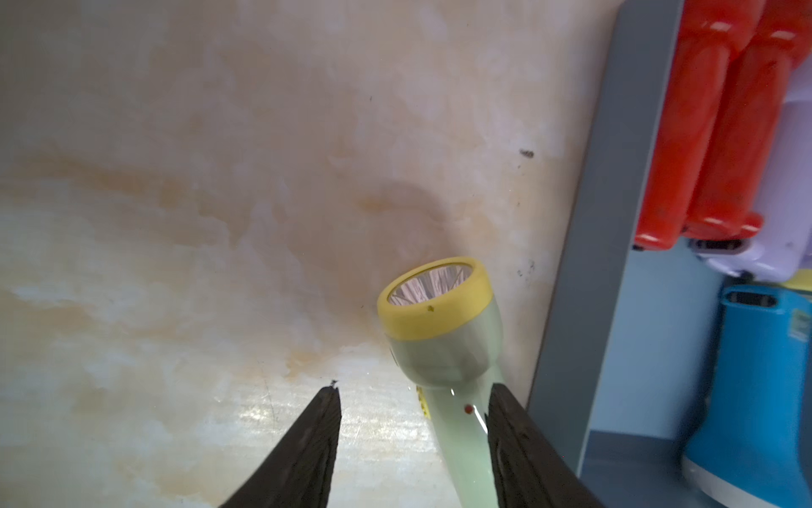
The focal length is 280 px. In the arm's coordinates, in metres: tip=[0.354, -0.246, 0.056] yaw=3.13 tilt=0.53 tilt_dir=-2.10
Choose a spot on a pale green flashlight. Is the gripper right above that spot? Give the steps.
Pale green flashlight: at (443, 348)
Going straight down, the gripper lands at: (386, 360)
Offset right in the image ≈ 0.010 m
Offset up in the image ≈ 0.019 m
Image right, in the arm's axes = (cos(yaw), sin(yaw)) = (cos(3.13), sin(3.13)) = (-1.000, 0.012)
Image up, in the arm's axes = (-sin(yaw), cos(yaw)) = (-0.012, -1.000)
Move = offset right * image right + offset up * image up = 0.010 * (-1.000, 0.012) + 0.019 * (-0.012, -1.000) = (-0.010, -0.019) m
Goal = tip + move = (0.354, -0.246) + (-0.010, -0.019) = (0.344, -0.265) m
Distance to move = sqrt((-0.010)^2 + (-0.019)^2) = 0.021 m
Lined up (within 0.02 m)? 0.021 >= 0.02, so no
